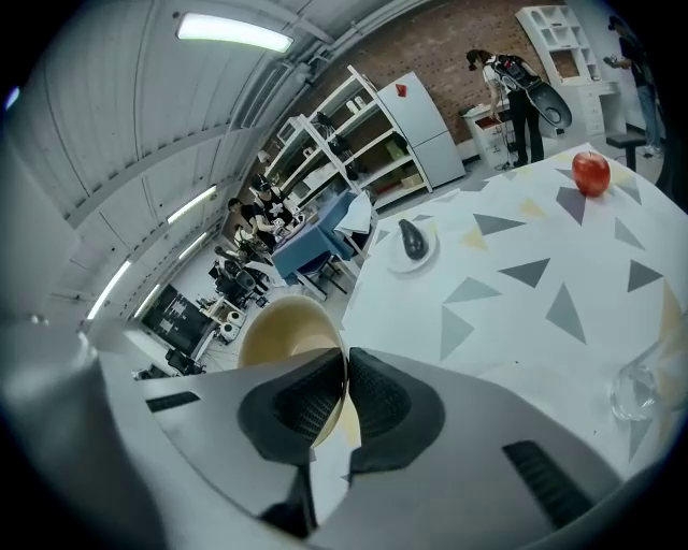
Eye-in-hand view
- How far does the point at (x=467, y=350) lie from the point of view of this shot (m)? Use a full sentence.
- The estimated depth of the point at (x=467, y=350) from the camera is 0.153 meters.
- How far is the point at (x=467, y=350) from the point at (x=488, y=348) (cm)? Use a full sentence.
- The estimated distance from the point at (x=488, y=348) to the point at (x=467, y=350) is 2.5 centimeters.
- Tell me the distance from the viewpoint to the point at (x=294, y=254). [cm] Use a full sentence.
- The z-distance from the camera to the point at (x=294, y=254) is 133.0 centimeters.
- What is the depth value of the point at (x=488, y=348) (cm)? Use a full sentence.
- The point at (x=488, y=348) lies at roughly 13.7 centimeters from the camera.
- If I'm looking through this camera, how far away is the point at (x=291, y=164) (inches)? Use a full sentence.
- From where the picture was taken, the point at (x=291, y=164) is about 116.5 inches away.
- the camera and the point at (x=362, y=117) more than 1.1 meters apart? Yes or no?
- Yes.
